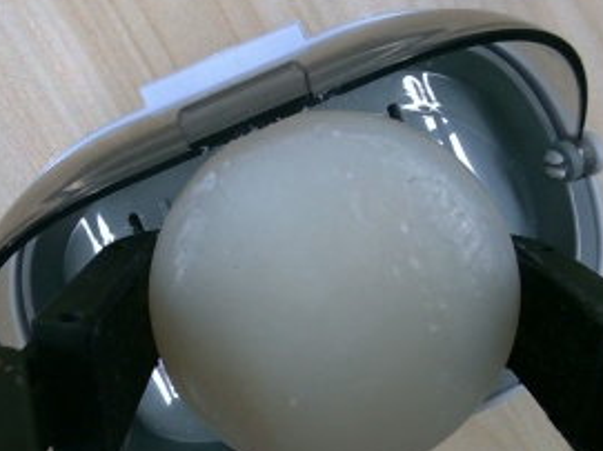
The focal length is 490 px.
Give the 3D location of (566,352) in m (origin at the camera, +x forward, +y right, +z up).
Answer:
(0.077, 0.041, -0.020)

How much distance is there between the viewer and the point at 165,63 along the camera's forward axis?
0.137m

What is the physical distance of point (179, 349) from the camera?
81mm

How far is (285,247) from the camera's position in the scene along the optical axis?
75 mm

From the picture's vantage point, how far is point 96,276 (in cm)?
7.6

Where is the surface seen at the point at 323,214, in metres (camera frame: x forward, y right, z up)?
(0.075, 0.003, 0.002)

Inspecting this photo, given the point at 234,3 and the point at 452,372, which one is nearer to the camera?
the point at 452,372

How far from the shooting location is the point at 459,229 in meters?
0.077

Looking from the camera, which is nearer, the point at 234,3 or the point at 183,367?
the point at 183,367

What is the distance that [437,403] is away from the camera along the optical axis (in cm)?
8.0

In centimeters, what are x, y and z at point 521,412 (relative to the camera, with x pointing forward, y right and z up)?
(16.6, 7.5, -6.4)

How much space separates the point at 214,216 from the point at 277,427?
0.120 ft

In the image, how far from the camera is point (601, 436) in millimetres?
72

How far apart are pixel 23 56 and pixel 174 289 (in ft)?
0.321

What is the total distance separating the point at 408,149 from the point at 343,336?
0.031m

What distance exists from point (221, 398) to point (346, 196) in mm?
40

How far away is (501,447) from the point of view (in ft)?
0.548

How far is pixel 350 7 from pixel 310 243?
93 mm

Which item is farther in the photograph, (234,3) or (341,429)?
(234,3)

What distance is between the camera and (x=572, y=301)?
0.246 ft

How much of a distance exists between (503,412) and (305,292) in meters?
0.124
